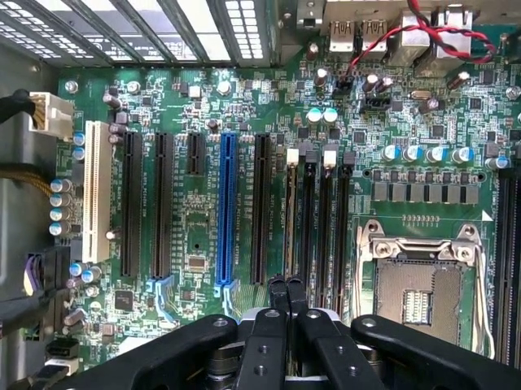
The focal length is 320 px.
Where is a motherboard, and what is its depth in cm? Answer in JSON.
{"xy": [208, 182], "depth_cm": 20.2}
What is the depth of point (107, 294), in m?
0.21
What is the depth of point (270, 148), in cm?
19.2
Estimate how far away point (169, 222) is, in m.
0.20
